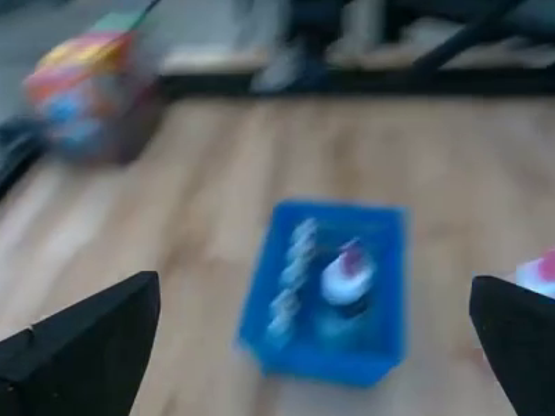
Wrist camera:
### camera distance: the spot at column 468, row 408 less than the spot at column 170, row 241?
Yes.

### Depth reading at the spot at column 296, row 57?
25.8 in.

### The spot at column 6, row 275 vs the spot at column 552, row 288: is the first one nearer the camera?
No.

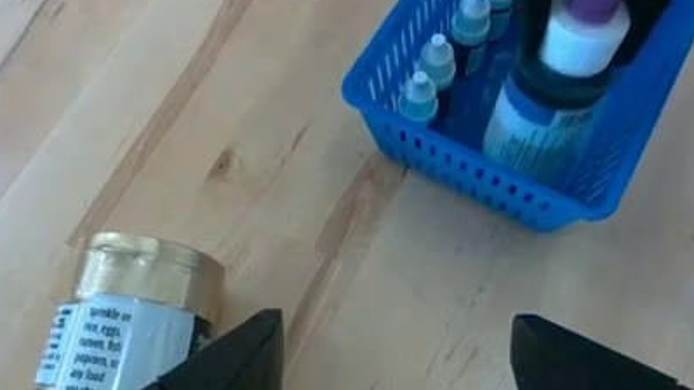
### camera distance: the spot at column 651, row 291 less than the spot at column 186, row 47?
Yes.

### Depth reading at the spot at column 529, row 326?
3.8 in.

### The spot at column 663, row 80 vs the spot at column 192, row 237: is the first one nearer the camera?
Yes.

